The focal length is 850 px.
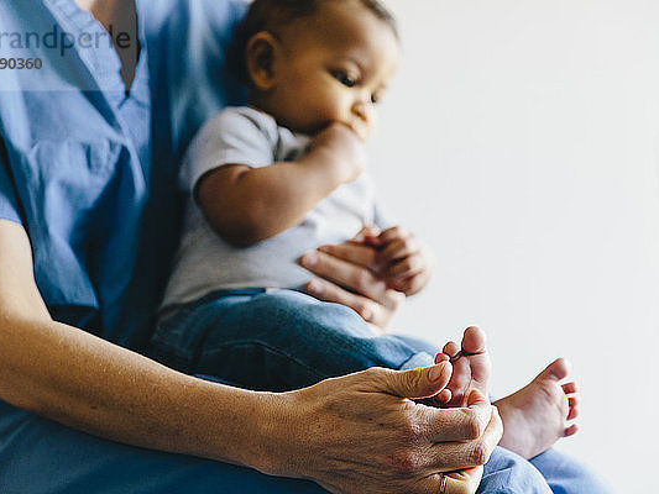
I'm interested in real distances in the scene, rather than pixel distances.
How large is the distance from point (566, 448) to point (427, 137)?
23.9 inches

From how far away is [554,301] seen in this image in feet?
5.07

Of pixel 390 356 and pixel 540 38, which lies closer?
pixel 390 356

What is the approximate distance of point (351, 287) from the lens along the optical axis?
106cm

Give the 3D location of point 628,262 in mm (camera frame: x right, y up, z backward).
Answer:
(560, -29, -1588)

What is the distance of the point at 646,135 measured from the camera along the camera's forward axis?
65.5 inches

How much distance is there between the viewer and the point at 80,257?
92cm

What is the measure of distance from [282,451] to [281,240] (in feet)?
1.33

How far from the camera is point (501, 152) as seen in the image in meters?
1.60

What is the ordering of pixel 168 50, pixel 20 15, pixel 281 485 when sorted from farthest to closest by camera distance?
pixel 168 50 → pixel 20 15 → pixel 281 485

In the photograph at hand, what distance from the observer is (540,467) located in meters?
0.85

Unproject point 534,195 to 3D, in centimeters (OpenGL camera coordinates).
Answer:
(39, 10, -160)

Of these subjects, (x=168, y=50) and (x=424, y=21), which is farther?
(x=424, y=21)

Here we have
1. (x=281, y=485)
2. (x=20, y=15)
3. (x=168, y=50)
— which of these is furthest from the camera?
(x=168, y=50)

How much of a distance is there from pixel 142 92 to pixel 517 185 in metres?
0.83

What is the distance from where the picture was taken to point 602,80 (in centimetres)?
167

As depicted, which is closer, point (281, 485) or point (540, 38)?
point (281, 485)

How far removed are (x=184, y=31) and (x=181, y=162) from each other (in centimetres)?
19

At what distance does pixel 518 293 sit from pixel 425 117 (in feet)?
1.21

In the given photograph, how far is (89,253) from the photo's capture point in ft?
3.12

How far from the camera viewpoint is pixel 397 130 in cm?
157

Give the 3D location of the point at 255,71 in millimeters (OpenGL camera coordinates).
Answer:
(-102, 242, -1161)

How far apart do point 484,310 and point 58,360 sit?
3.17ft
